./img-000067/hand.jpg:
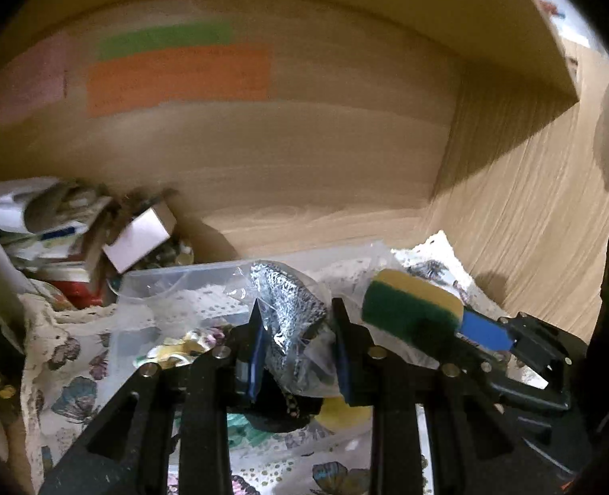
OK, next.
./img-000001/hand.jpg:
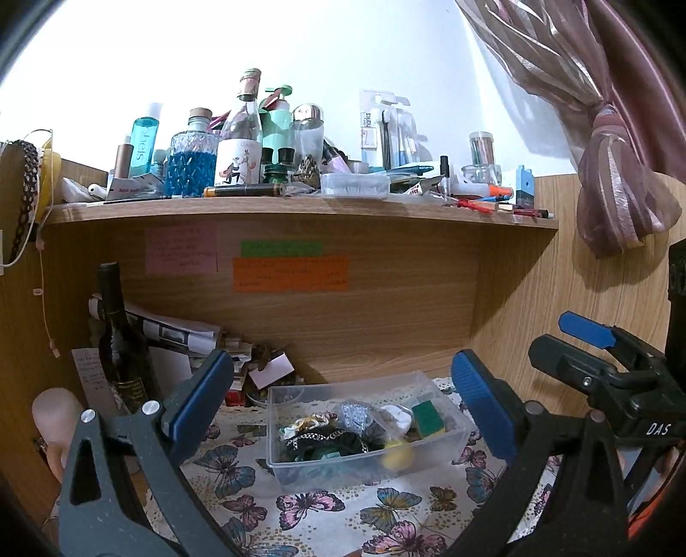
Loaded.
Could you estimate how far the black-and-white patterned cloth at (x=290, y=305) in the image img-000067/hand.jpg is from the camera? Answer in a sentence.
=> That's 104 mm.
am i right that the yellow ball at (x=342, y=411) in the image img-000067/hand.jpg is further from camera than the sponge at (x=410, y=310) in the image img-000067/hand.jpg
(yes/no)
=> Yes
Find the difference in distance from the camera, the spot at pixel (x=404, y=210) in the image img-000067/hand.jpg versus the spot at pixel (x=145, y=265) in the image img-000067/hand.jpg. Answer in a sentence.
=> The spot at pixel (x=404, y=210) in the image img-000067/hand.jpg sits 201 mm further back.
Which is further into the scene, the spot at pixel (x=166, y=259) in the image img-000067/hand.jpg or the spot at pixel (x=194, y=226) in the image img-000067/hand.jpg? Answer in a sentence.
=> It's the spot at pixel (x=194, y=226) in the image img-000067/hand.jpg.
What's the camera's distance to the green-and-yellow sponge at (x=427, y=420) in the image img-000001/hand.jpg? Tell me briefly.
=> Around 335 mm.
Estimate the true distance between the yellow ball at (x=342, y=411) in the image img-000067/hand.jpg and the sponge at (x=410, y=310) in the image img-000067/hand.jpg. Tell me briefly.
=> Just about 99 mm.
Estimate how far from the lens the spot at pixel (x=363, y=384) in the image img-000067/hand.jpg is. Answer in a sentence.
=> I'd estimate 69 mm.
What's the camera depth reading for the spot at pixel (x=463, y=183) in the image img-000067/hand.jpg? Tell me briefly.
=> Close to 345 mm.
